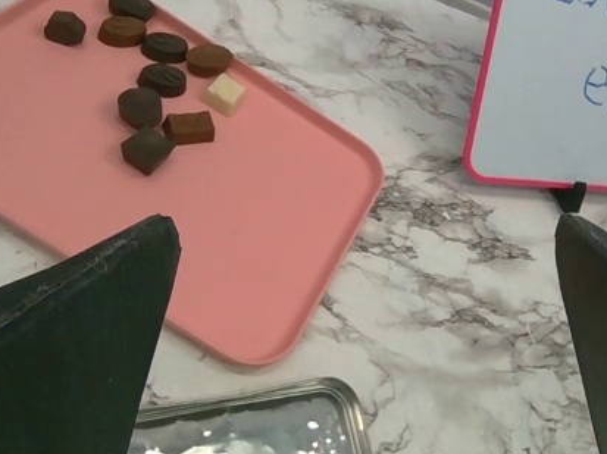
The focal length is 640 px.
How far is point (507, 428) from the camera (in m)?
0.46
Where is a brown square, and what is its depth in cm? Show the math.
Pixel: (188, 127)
Edge pixels: (163, 131), (213, 126)
Apparent size = √((213 − 163)² + (131 − 126)²) = 50 px
True size ≈ 3.5 cm
Depth = focal length × true size ÷ apparent size = 640 × 3.5 ÷ 50 = 44.8 cm
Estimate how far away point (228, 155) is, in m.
0.49
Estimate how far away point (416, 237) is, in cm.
52.7
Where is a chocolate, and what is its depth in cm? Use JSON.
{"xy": [122, 31], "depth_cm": 49.3}
